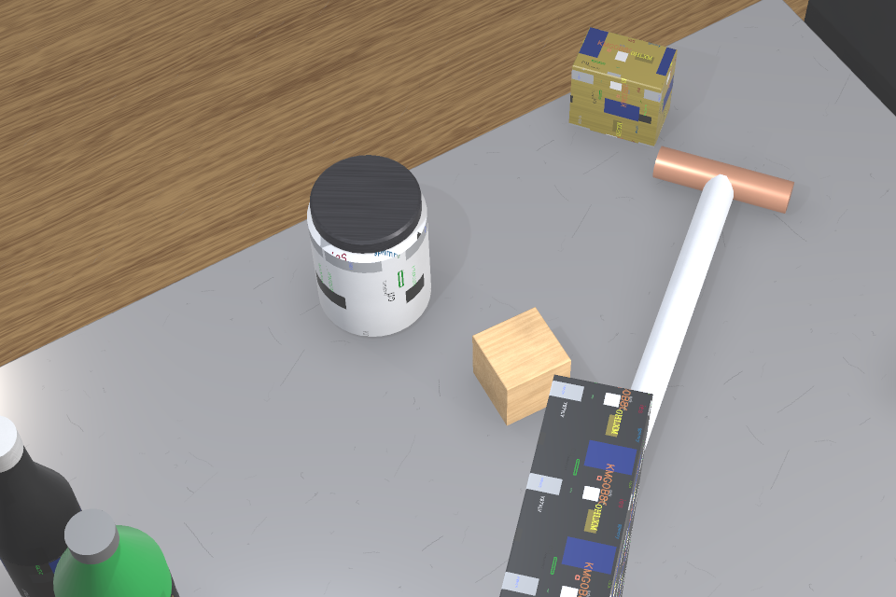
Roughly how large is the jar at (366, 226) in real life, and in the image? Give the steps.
True span ≈ 14.3 cm
Edges: (363, 155), (373, 335)
Apparent span = sqrt((373 - 363)^2 + (335 - 155)^2) = 180 px
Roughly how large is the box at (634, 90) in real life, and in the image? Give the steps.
True span ≈ 8.4 cm
Edges: (572, 74), (670, 100)
Apparent span = sqrt((670 - 572)^2 + (100 - 74)^2) = 101 px
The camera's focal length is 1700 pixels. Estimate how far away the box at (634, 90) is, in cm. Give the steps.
Distance = focal length * true span / apparent span = 1700 * 8.4 / 101 = 141.4 cm
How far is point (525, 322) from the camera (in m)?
1.254
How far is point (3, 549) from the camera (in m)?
1.073
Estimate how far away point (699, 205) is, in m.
1.350
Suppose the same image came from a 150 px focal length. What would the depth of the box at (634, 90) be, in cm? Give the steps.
Distance = focal length * true span / apparent span = 150 * 8.4 / 101 = 12.5 cm
